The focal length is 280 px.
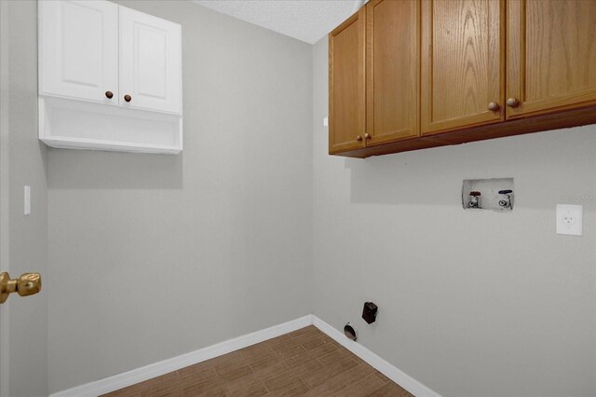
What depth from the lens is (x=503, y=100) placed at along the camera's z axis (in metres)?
1.14

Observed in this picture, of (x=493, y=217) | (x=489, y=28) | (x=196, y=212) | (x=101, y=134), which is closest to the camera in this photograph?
(x=489, y=28)

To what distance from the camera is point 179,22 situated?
6.82 ft

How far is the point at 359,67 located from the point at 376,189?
0.86 meters

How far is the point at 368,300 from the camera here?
87.0 inches

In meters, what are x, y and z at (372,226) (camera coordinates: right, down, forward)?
(0.58, 0.22, 2.17)

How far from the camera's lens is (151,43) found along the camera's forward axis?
1777mm

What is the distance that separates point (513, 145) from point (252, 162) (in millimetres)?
1802

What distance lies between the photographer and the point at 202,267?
2213 mm

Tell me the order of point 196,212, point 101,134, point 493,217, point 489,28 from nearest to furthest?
point 489,28 → point 493,217 → point 101,134 → point 196,212

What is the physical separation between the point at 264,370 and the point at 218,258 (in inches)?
35.7

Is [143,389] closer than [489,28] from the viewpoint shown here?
No

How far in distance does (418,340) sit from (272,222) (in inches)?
56.7

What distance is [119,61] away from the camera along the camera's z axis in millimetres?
1669

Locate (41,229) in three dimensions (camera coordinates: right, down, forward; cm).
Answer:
(-144, 18, 158)

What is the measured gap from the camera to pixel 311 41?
2.70 metres

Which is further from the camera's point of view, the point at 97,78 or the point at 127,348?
the point at 127,348

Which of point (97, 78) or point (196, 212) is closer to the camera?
point (97, 78)

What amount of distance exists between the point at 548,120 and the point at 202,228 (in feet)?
7.03

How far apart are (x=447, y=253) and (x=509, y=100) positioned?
0.93 meters

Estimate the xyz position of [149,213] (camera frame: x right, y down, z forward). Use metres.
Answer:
(-1.06, 0.11, 2.01)

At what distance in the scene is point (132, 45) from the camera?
1711mm

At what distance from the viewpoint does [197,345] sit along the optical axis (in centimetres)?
220
